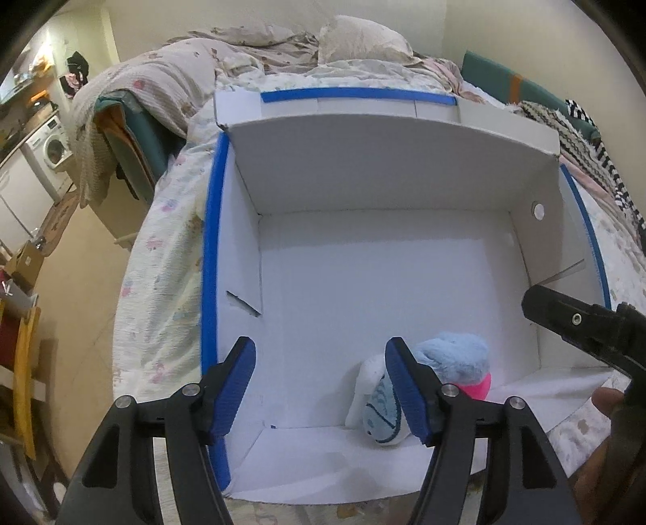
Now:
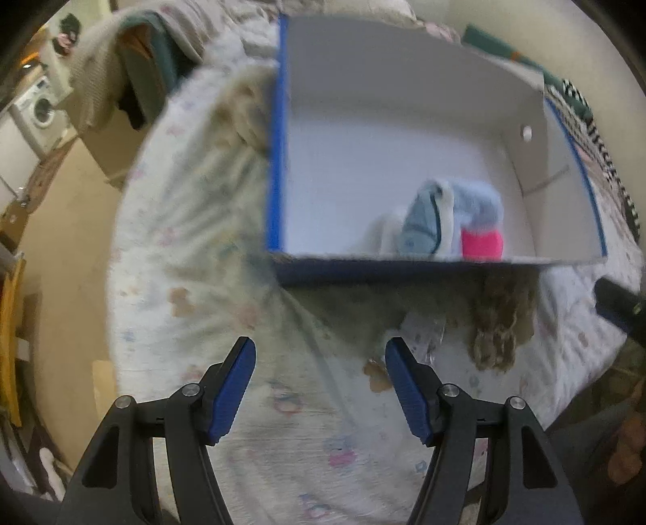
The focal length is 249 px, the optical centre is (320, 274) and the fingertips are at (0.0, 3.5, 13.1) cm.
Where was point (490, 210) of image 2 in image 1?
[473, 374]
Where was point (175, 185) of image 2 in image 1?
[158, 316]
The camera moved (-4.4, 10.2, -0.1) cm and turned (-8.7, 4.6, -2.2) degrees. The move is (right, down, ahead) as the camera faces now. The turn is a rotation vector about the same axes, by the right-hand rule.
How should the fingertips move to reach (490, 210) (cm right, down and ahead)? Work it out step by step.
Same point in image 1: (473, 374)
Lens distortion: too large to triangulate
Depth ≈ 16.0 cm
Right of the camera ≈ 13.6 cm
Down from the camera ≈ -5.2 cm
Offset = (right, down, depth) - fingertips = (13.6, -5.2, 16.0) - (0.0, 3.5, 13.1) = (13.6, -8.7, 2.9) cm
If I closed now, would that point be between the fingertips? no
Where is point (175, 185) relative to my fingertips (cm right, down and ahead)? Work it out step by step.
Same point in image 1: (158, 316)
Lens distortion: too large to triangulate
Depth ≈ 22.5 cm
Right of the camera ≈ -15.7 cm
Down from the camera ≈ -9.7 cm
Offset = (right, down, depth) - fingertips = (-15.7, -9.7, 22.5) - (0.0, 3.5, 13.1) = (-15.7, -13.2, 9.4) cm
If I closed now, would that point be between the fingertips? no
